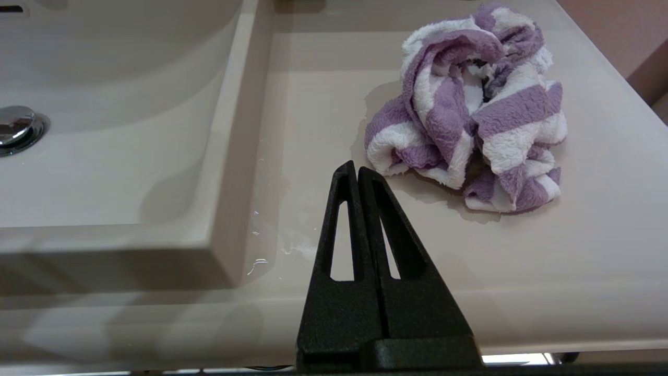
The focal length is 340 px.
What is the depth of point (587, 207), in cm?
24.4
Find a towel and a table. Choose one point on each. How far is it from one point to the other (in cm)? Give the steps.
Towel: pixel (467, 120), depth ≈ 23.3 cm
Table: pixel (574, 250), depth ≈ 22.4 cm
Gap across the image ≈ 11.3 cm
Depth gap = 23.3 - 22.4 = 0.9 cm
Straight-line distance = √(gap across the image² + depth gap²) = √(11.3² + 0.9²) = 11.3 cm
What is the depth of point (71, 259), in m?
0.18
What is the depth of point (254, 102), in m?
0.29
